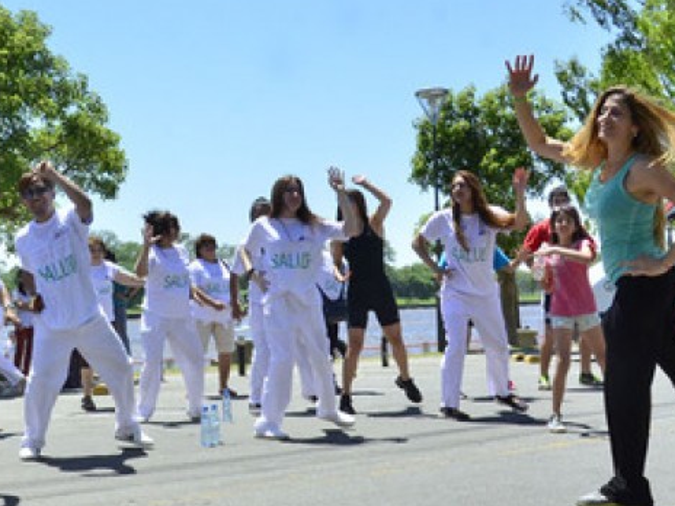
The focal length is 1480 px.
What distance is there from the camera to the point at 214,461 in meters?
9.11

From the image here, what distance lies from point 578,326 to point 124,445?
3.67 metres

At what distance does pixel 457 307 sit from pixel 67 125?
58.5 ft

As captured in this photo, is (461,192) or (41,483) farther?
(461,192)

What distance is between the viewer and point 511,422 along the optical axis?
37.1 feet

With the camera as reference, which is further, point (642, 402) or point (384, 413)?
point (384, 413)

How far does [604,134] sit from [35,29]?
71.0 feet

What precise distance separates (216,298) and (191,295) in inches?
40.8

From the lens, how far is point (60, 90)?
2842cm

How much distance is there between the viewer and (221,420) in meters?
12.6

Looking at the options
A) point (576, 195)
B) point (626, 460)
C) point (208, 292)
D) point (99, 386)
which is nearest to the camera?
point (626, 460)

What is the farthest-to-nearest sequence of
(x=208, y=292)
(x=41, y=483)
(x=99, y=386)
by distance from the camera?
(x=99, y=386)
(x=208, y=292)
(x=41, y=483)

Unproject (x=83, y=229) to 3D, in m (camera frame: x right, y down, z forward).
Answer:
(-1.65, -0.16, 9.54)

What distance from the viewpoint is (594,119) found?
22.6 ft

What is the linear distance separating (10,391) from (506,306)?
1934cm

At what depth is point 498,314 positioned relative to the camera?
12143 millimetres

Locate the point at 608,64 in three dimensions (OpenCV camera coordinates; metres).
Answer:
(6.52, -4.53, 35.75)

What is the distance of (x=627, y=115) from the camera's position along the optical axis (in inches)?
265

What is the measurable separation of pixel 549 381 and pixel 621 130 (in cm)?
983

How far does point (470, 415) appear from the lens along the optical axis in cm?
1218

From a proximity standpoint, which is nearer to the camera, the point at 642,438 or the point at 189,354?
the point at 642,438

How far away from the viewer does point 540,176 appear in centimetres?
4183

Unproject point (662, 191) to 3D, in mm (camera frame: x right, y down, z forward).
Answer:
(1424, -271, 6521)
